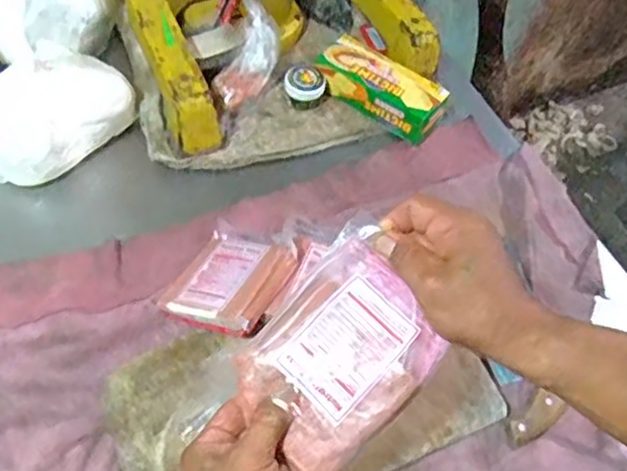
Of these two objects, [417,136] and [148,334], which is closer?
[148,334]

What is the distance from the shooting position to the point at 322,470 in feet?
1.43

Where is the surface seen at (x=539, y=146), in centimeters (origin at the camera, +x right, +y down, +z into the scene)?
(67.6, -26.8, 198.0)

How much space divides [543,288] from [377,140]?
262mm

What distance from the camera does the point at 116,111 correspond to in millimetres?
727

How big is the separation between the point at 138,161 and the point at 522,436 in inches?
19.83

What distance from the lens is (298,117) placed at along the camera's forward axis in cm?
82.2

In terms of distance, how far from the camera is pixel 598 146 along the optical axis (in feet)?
6.55

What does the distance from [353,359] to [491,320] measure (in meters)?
0.10

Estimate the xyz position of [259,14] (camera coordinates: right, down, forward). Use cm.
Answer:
(-6.6, -27.0, 80.7)

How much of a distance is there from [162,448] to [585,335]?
35.4 centimetres

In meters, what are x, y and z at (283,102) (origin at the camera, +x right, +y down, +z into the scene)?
(-0.038, -0.166, 0.829)

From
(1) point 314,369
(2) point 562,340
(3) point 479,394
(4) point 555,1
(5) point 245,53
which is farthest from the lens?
(4) point 555,1

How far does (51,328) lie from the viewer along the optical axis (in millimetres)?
629

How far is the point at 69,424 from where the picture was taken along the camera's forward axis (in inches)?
23.07

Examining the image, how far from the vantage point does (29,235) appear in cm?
72.4

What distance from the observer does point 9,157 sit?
27.27 inches

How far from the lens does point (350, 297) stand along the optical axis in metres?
0.46

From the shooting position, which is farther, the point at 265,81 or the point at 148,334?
the point at 265,81

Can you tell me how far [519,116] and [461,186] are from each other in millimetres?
1270

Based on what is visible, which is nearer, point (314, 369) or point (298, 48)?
point (314, 369)

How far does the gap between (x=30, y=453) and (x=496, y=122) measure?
663 millimetres

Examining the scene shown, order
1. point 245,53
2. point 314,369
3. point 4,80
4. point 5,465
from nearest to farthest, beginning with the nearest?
point 314,369 → point 5,465 → point 4,80 → point 245,53
